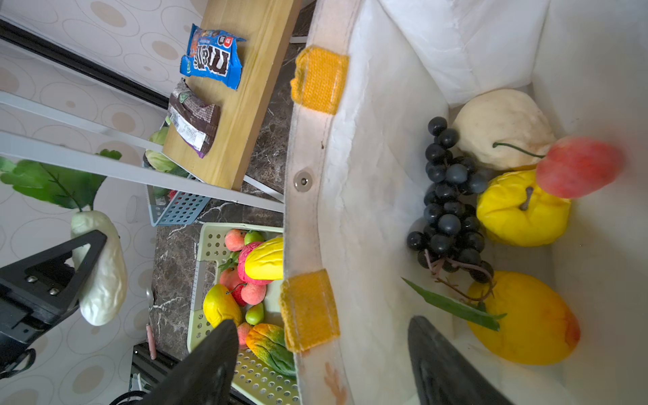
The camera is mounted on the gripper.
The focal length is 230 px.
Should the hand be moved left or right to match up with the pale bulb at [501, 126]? Right.
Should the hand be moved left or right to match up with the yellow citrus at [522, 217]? Right.
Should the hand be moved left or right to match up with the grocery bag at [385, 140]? Right.
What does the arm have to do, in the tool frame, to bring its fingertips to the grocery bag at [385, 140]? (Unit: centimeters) 6.2 centimeters right, 3.8 centimeters up and 15.4 centimeters forward.
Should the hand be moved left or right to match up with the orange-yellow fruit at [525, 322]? Right.
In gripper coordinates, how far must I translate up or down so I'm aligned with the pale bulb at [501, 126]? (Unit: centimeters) 5.3 centimeters up.
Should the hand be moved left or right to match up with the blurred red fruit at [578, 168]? Right.
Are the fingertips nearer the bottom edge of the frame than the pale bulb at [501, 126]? Yes.
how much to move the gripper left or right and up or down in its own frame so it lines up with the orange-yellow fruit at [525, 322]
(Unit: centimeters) 15.2 centimeters right and 6.4 centimeters down.
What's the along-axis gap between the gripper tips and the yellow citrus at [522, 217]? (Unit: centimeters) 9.9 centimeters.
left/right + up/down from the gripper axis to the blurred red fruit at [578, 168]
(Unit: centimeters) 16.9 centimeters right and 3.9 centimeters up.
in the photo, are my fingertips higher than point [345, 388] Yes.
